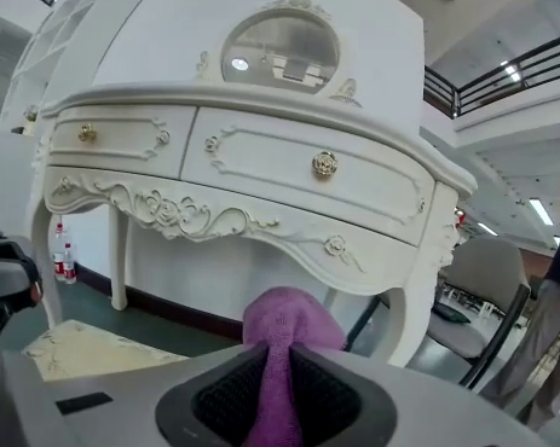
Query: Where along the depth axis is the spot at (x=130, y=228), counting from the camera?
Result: 67.7cm.
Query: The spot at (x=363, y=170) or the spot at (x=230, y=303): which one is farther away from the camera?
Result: The spot at (x=230, y=303).
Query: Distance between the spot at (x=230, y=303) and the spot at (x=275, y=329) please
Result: 71.5cm.
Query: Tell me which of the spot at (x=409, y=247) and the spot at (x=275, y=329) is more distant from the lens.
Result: The spot at (x=409, y=247).
